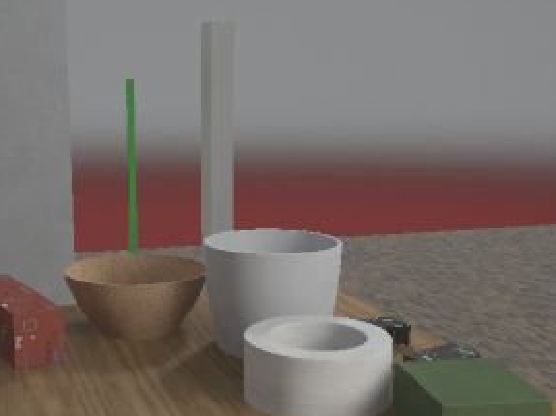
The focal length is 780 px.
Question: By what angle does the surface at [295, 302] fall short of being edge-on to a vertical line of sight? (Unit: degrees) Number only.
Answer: 7

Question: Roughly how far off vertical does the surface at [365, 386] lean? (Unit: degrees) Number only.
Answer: 0

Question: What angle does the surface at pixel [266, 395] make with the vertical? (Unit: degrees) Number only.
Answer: 0

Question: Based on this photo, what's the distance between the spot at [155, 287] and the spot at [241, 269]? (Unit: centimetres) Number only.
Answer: 8.9

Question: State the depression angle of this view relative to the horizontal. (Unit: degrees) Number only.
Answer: 8

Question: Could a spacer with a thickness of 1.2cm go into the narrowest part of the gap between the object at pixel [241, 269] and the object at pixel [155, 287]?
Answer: No.

